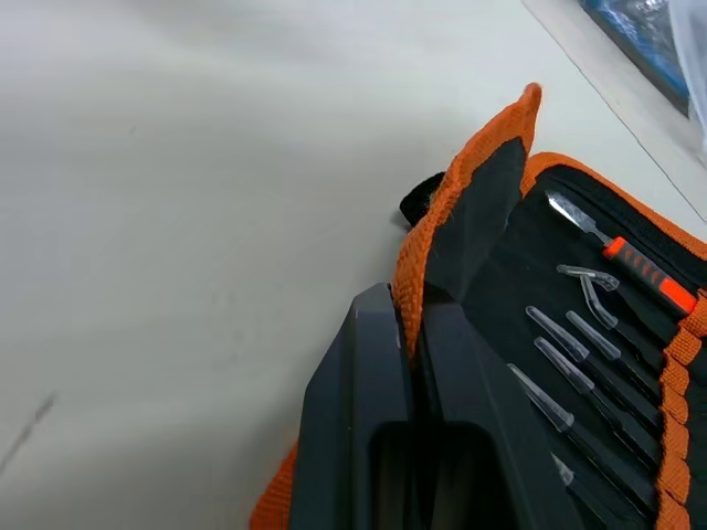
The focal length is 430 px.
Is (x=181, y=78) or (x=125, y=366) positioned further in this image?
(x=181, y=78)

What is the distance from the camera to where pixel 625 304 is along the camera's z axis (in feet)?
0.564

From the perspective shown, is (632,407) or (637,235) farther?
(637,235)

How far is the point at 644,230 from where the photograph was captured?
19.9cm

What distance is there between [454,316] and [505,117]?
0.089 metres

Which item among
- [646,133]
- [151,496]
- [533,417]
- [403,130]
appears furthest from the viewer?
[646,133]

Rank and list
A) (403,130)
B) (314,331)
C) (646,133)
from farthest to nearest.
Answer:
1. (646,133)
2. (403,130)
3. (314,331)

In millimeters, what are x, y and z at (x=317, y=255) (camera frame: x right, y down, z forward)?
(-11, -2, 132)

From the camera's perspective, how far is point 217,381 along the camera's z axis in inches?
3.98

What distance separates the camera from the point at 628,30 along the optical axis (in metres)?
0.354

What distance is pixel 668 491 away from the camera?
0.129 metres

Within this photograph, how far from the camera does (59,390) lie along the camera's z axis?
87 millimetres

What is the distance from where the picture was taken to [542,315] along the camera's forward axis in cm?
15.3

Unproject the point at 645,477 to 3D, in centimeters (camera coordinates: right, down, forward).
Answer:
(9.1, 6.7, 13.1)

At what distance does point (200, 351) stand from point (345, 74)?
0.143 m

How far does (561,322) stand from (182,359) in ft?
0.420

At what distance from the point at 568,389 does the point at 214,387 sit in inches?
4.35

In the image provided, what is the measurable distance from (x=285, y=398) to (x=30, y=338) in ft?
0.186

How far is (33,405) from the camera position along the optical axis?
8.4 cm

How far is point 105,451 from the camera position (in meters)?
0.085

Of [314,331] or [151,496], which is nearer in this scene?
[151,496]

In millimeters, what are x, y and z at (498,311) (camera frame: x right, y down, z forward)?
(50, 17, 146)

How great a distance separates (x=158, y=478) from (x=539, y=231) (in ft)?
0.523
